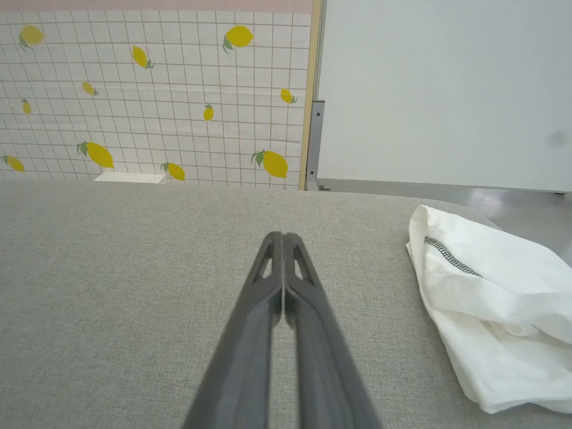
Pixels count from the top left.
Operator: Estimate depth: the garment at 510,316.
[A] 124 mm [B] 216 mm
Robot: [B]
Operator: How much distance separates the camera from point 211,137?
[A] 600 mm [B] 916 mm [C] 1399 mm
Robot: [B]
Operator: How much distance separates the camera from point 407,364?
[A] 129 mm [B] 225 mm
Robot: [B]
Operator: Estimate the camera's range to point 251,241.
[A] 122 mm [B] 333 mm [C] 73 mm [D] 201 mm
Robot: [B]
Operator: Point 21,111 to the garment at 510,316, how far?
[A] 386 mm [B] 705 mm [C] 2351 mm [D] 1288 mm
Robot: [D]
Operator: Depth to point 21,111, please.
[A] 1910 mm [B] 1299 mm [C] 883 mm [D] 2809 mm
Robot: [C]
